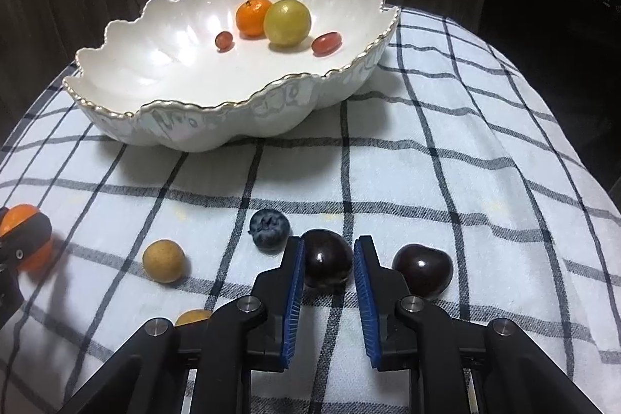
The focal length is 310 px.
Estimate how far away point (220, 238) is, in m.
0.159
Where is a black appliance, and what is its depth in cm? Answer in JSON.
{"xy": [555, 17], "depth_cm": 42.0}
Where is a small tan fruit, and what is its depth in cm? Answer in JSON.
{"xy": [164, 258], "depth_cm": 12.9}
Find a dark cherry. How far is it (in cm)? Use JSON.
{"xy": [425, 267], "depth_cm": 12.2}
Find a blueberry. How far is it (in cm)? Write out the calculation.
Position in the image: (270, 229)
Edges: (269, 208), (269, 251)
Apparent size = 251 - 208 = 43 px
Actual size ≈ 2.2 cm
Distance = focal length * actual size / apparent size = 310 * 2.2 / 43 = 15.9 cm
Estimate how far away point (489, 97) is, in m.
0.239
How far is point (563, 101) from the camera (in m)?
0.448
